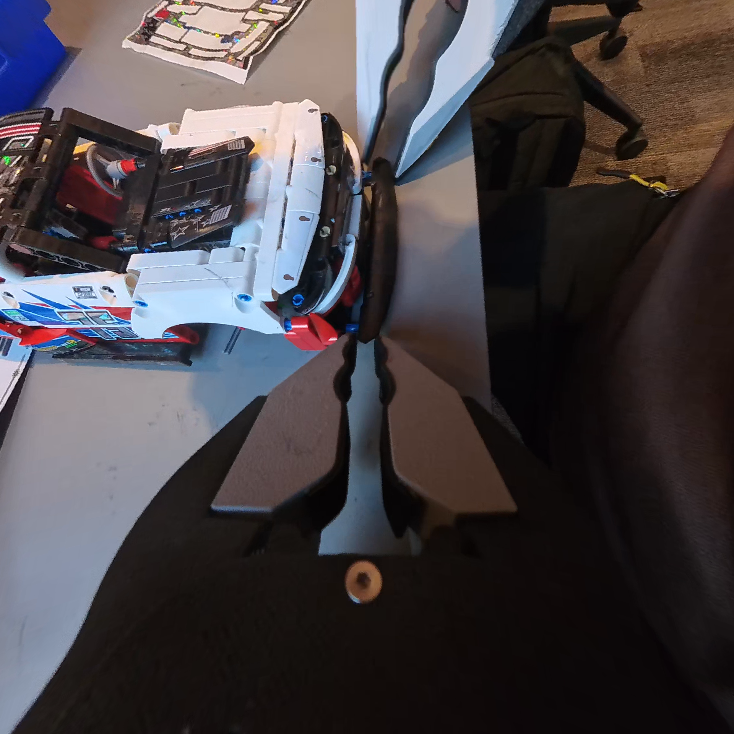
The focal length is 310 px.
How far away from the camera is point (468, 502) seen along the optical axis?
0.07 m

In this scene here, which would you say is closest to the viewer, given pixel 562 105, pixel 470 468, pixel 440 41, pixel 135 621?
pixel 135 621

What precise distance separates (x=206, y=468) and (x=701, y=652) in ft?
0.66

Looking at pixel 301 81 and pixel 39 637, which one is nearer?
pixel 39 637

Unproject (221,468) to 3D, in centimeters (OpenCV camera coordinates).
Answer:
(-3.4, 2.4, 7.3)

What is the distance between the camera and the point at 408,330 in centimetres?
15.7

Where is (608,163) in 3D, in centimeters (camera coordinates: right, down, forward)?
(68.7, -57.9, 87.7)

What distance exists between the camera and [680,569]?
0.13 metres

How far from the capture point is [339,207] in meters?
0.14

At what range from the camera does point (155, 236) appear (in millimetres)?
137

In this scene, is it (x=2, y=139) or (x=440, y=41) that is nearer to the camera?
(x=2, y=139)

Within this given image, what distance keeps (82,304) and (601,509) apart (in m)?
0.29

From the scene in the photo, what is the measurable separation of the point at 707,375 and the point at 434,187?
0.15 m

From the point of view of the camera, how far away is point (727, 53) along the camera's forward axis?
0.90m

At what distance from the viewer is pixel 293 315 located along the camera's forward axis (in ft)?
0.44

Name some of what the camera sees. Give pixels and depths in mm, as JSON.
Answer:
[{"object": "used sticker sheet", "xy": [214, 36], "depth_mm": 255}, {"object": "blue bin", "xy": [28, 55], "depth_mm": 270}, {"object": "lego car", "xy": [190, 222], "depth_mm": 133}]

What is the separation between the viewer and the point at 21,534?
0.17m

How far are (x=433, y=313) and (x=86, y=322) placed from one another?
179 millimetres
